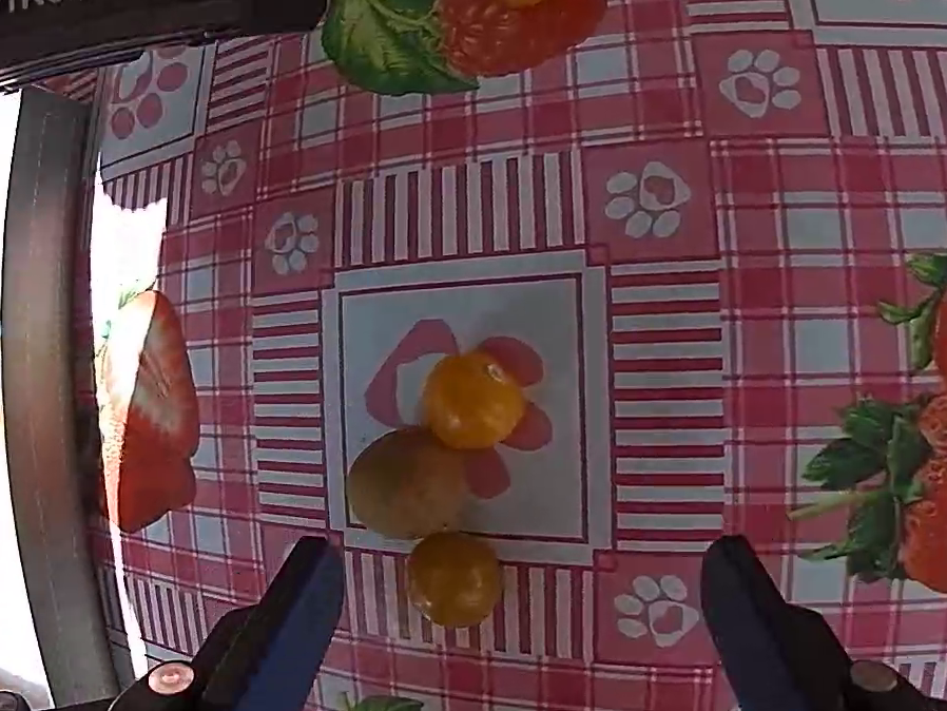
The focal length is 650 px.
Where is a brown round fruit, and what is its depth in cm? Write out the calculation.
Location: (404, 483)
Endpoints: (347, 493), (464, 475)
Size in pixels = sqrt((464 - 347)^2 + (493 - 475)^2) = 118 px
Physical size: about 2.7 cm
Depth = focal length * physical size / size in pixels = 650 * 2.7 / 118 = 14.9 cm
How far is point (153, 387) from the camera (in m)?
0.190
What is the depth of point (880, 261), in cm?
12.6
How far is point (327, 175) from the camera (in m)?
0.168
